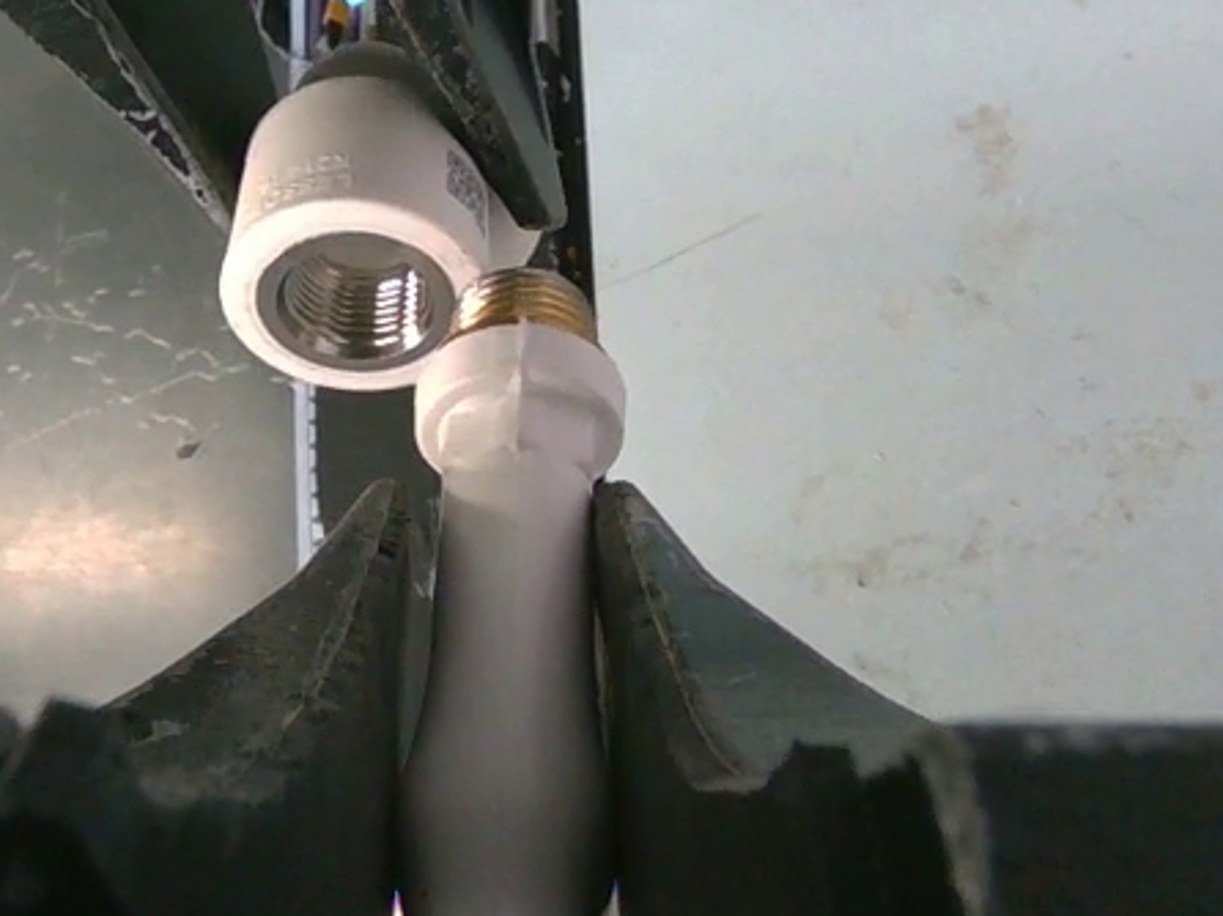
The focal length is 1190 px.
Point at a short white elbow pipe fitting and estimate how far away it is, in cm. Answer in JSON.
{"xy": [374, 223], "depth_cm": 15.3}
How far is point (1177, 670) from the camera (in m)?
0.42
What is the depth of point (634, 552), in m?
0.11
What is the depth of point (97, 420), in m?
0.58
